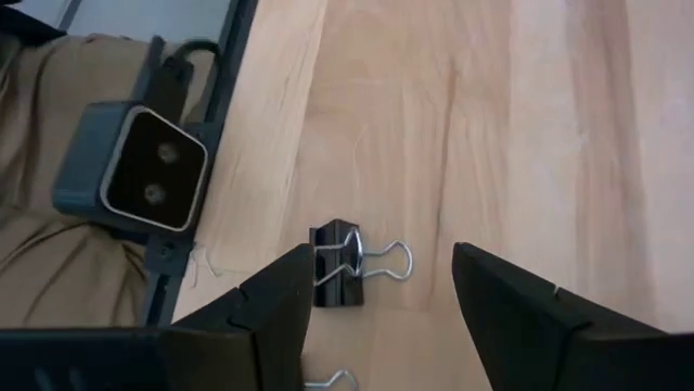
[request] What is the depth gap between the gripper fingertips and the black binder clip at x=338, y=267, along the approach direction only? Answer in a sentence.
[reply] In the pointing direction, the distance still to close between the jaws and the black binder clip at x=338, y=267 is 2.3 centimetres.
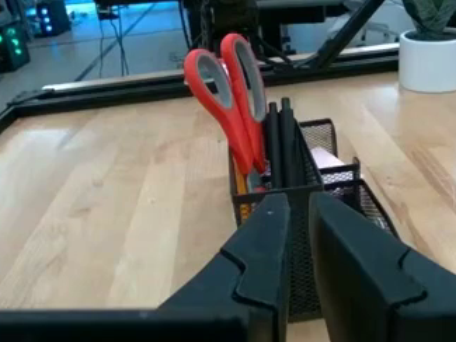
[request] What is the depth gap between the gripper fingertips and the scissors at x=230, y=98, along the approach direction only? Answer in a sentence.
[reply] In the pointing direction, the distance still to close between the jaws and the scissors at x=230, y=98 is 20.7 centimetres.
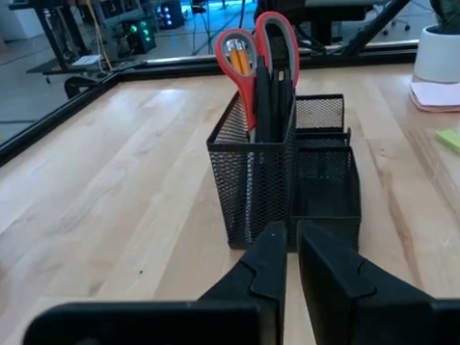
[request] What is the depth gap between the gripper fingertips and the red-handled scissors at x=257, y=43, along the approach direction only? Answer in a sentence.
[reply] In the pointing direction, the distance still to close between the jaws and the red-handled scissors at x=257, y=43 is 18.1 centimetres.
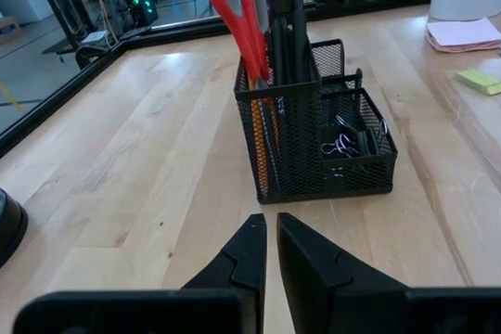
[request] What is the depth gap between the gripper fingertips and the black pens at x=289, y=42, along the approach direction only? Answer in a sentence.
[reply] In the pointing direction, the distance still to close between the jaws and the black pens at x=289, y=42 is 14.1 centimetres.
